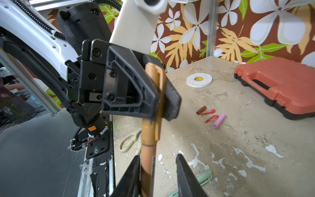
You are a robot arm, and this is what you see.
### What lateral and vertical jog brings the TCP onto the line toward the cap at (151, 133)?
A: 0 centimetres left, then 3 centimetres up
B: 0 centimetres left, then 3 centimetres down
A

